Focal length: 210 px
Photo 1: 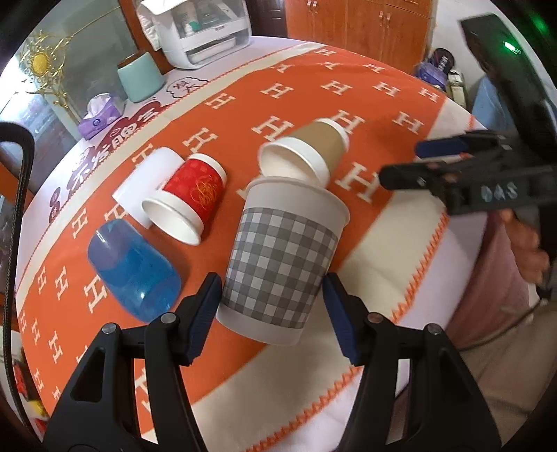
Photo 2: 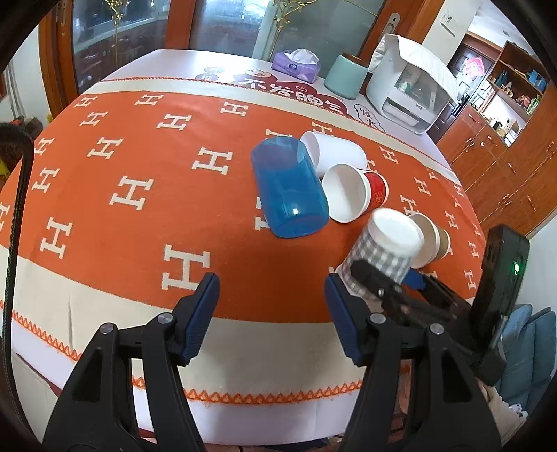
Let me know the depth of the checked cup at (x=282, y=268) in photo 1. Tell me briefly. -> Its depth is about 105 millimetres.
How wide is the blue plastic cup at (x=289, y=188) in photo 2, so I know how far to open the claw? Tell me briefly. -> 68 millimetres, roughly.
